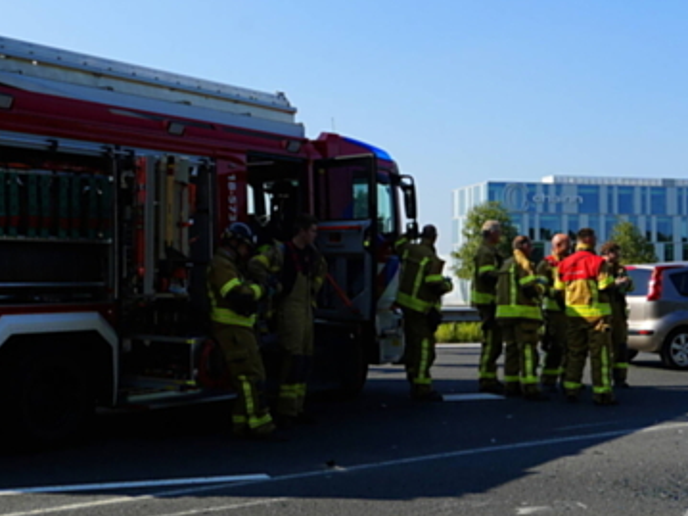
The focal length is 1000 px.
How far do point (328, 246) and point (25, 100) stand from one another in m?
4.18

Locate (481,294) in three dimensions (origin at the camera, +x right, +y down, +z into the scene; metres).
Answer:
(1.57, 0.42, 11.50)

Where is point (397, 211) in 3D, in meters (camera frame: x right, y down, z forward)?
(0.60, -0.52, 11.31)

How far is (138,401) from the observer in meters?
8.41

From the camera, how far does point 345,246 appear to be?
10.9m

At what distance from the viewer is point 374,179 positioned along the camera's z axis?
35.0 feet

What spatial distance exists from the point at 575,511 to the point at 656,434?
3.14 meters

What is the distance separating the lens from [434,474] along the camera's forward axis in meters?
7.10

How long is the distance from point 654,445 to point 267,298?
3519 millimetres

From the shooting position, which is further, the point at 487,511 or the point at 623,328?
the point at 623,328

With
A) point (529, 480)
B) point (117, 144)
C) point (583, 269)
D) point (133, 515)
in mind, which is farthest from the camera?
point (583, 269)

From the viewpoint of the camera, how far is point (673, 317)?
47.8 feet

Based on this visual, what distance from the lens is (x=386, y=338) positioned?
11.0 m

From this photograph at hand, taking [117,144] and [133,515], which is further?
[117,144]

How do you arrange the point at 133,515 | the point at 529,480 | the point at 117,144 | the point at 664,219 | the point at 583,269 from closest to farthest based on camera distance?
1. the point at 133,515
2. the point at 529,480
3. the point at 117,144
4. the point at 583,269
5. the point at 664,219

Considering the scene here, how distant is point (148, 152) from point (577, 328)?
512 centimetres

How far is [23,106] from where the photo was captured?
7568 millimetres

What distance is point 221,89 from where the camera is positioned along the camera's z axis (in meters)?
10.1

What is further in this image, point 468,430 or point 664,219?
point 664,219

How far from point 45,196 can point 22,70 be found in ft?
3.60

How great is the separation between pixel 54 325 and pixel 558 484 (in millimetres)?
3944

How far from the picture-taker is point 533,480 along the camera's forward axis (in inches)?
274

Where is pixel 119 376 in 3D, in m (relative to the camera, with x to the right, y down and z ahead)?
(-1.87, 0.99, 8.29)
